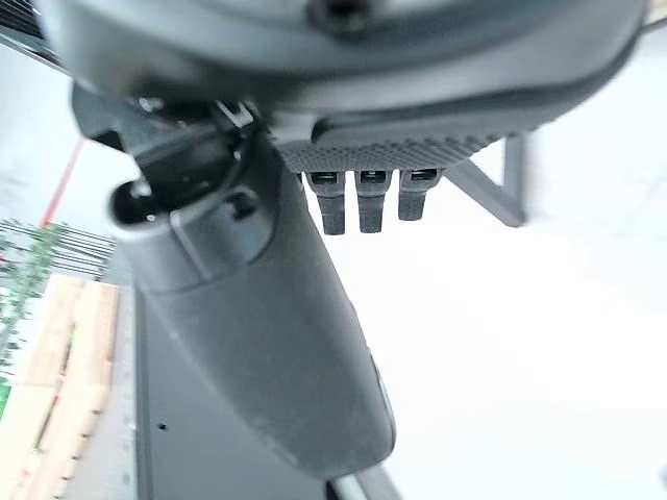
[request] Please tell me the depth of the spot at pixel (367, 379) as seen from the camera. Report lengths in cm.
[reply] 8.0cm
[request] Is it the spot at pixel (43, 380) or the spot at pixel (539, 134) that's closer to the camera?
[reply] the spot at pixel (539, 134)
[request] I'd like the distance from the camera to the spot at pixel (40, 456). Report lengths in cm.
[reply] 54.8cm
